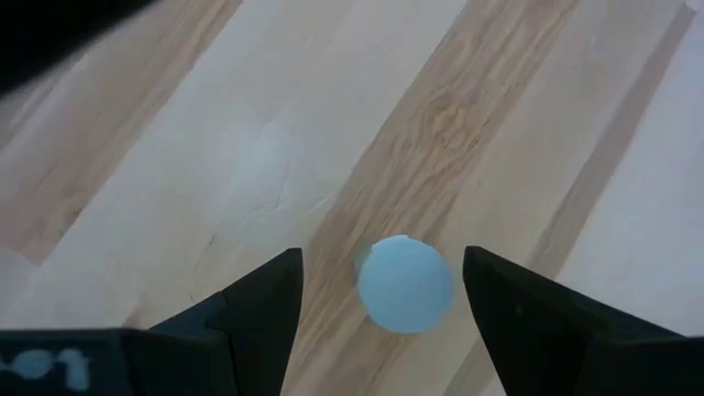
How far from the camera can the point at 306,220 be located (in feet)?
0.530

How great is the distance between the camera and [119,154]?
159 millimetres

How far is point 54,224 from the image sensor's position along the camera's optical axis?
0.512 feet

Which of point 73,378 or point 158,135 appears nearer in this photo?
point 73,378

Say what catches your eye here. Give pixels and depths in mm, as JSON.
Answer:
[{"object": "sixth bottle", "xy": [406, 283], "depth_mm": 107}]

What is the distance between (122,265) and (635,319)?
0.589 feet

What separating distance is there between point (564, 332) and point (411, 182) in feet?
0.354

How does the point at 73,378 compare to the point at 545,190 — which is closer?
the point at 73,378

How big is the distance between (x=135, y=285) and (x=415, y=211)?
129 millimetres

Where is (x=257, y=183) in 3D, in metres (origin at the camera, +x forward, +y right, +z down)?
(0.161, -0.044, -0.009)

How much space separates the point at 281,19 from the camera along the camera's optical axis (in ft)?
0.540

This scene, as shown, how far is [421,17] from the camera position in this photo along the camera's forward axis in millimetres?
168

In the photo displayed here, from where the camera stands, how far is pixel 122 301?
156 mm

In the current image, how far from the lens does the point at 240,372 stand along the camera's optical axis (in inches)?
2.50

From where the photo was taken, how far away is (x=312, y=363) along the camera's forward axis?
0.521 feet

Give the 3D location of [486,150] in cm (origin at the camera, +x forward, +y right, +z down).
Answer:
(16.6, 6.2, -2.4)

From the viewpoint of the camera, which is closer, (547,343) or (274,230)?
(547,343)

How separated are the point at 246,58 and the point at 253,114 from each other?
0.026 meters
